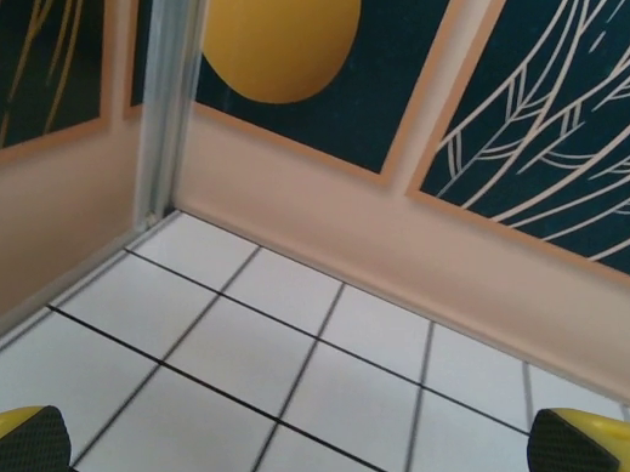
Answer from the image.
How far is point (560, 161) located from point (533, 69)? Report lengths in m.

0.085 metres

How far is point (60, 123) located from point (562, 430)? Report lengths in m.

0.415 metres

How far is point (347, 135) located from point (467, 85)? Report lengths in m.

0.119 metres

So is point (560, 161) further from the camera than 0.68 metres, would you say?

no

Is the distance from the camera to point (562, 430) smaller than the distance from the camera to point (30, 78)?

yes

